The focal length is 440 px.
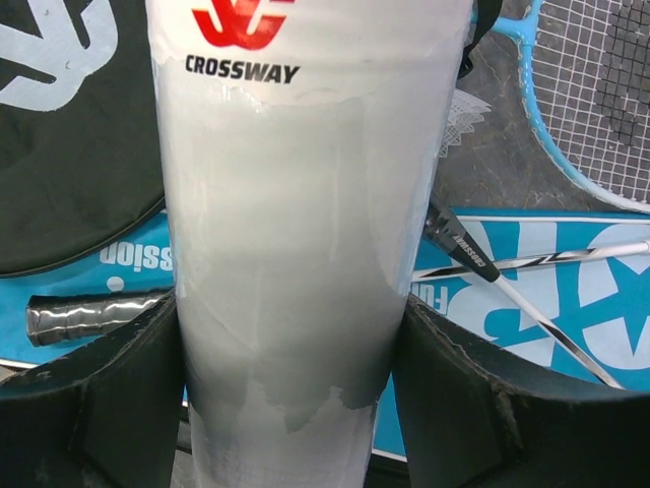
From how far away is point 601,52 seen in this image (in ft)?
1.04

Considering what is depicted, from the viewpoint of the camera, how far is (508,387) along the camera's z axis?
0.224ft

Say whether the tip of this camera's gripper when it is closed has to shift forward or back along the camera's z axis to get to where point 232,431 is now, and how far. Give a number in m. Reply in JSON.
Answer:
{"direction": "back", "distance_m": 0.037}

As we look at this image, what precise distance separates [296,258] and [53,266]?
21.8cm

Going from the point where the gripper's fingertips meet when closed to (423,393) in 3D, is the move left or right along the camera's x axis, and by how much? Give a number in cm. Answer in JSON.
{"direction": "right", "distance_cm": 3.5}

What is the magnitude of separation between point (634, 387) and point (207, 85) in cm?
36.4

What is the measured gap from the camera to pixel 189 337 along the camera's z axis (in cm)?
10.7

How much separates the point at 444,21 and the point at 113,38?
240 millimetres

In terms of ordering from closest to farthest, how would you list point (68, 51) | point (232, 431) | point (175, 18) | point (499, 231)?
point (175, 18)
point (232, 431)
point (68, 51)
point (499, 231)

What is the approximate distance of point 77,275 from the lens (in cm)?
25.9

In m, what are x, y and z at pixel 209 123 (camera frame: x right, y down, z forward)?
(-0.020, -0.021, 0.074)

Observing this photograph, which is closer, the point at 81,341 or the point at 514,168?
the point at 81,341

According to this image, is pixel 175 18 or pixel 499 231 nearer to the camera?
pixel 175 18

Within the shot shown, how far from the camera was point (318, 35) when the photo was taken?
6.5 cm

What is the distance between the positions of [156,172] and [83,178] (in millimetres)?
42

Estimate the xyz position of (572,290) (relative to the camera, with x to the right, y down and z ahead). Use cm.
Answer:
(16.6, 3.1, 30.6)

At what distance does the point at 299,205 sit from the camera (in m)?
0.08

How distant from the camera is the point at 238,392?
0.10m

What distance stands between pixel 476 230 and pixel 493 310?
5.4 centimetres

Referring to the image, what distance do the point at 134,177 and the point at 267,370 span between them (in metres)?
0.19

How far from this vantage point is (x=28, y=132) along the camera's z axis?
0.779ft

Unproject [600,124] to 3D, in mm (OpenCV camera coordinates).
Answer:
(191, -83, 317)

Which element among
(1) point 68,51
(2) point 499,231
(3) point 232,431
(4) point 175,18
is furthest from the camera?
(2) point 499,231

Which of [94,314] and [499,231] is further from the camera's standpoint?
[499,231]

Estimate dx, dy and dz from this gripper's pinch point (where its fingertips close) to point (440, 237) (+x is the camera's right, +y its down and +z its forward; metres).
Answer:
(0.078, -0.021, 0.110)

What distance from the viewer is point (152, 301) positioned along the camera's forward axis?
0.818 feet

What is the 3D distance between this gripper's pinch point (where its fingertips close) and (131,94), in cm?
17.9
